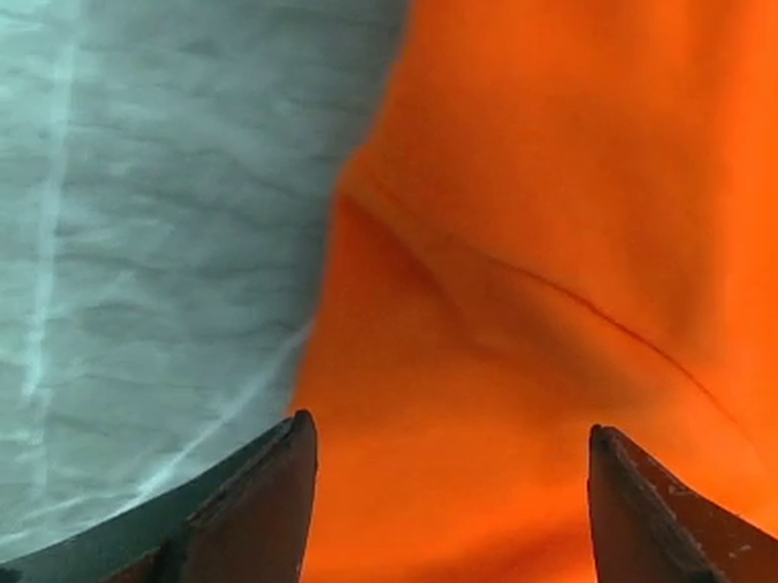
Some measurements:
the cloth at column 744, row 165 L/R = right
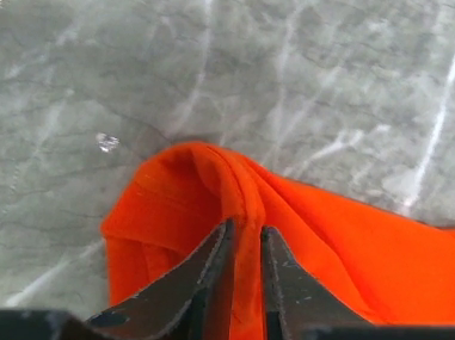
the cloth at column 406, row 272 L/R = right
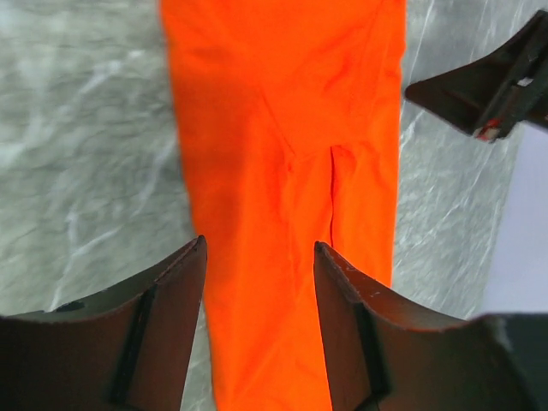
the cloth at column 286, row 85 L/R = right
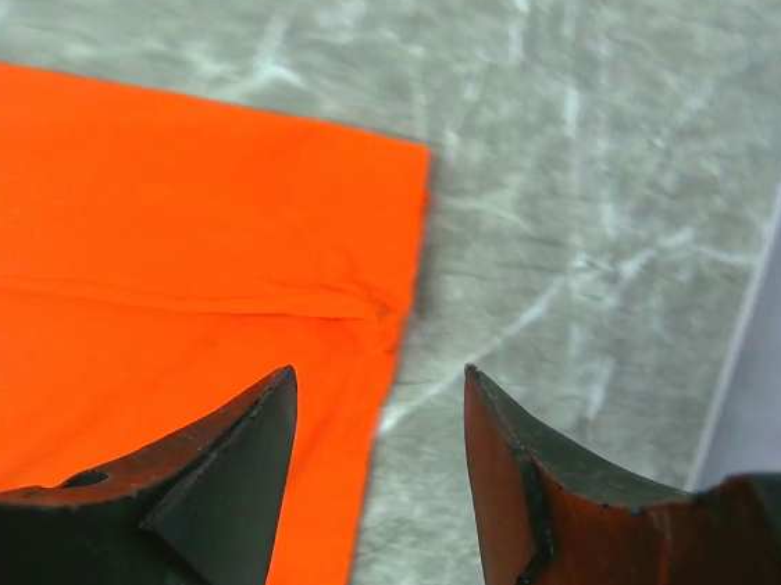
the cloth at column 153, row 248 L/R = left
